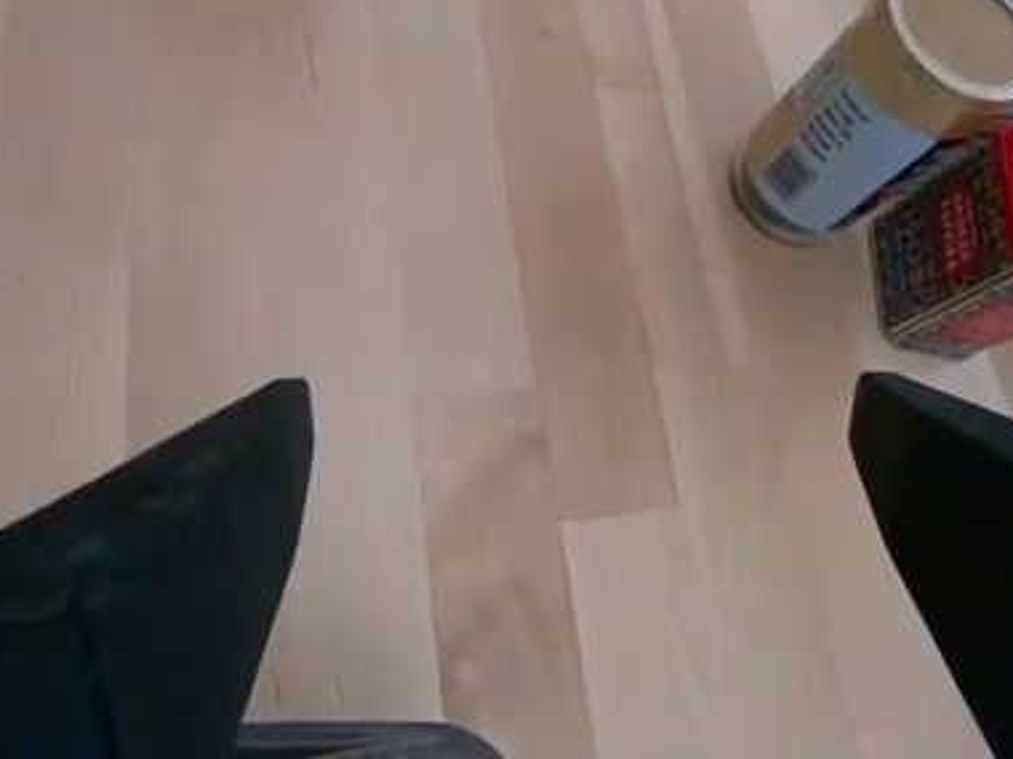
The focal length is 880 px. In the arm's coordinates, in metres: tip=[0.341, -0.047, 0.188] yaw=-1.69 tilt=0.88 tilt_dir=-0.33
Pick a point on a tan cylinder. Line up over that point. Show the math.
Tan cylinder: at (915, 81)
Going straight down, the gripper lands at: (379, 621)
Error right in the picture ≈ 0.152 m
Error up in the picture ≈ 0.157 m
Picture right, in the arm's axes = (cos(yaw), sin(yaw)) = (cos(-1.69), sin(-1.69)) = (-0.119, -0.993)
Picture up, in the arm's axes = (-sin(yaw), cos(yaw)) = (0.993, -0.119)
Move = error right × picture right + error up × picture up = 0.152 × (-0.119, -0.993) + 0.157 × (0.993, -0.119) = (0.138, -0.170) m
Target = tip + move = (0.341, -0.047) + (0.138, -0.170) = (0.479, -0.217) m
Length of the move = √(0.138² + (-0.170)²) = 0.219 m
Lined up to begin with (within 0.02 m)? 0.219 ≥ 0.02, so no
